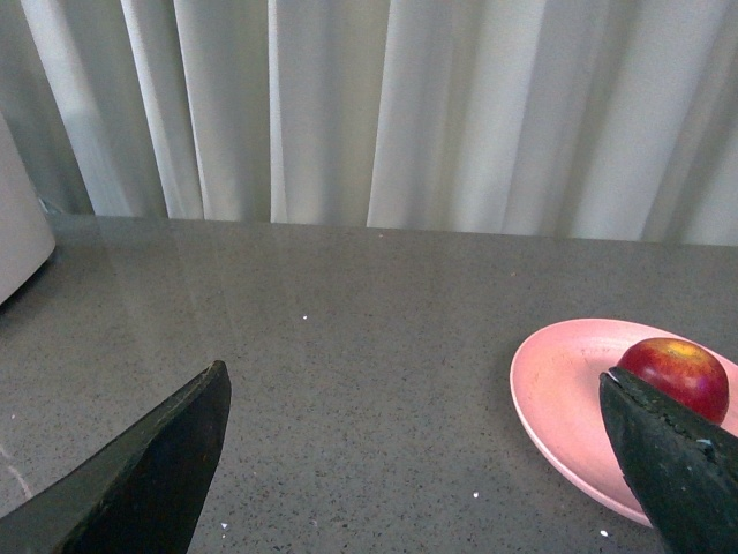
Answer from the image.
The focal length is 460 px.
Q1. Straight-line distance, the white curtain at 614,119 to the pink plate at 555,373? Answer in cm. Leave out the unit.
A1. 38.6

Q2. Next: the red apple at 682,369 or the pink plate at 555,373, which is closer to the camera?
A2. red apple

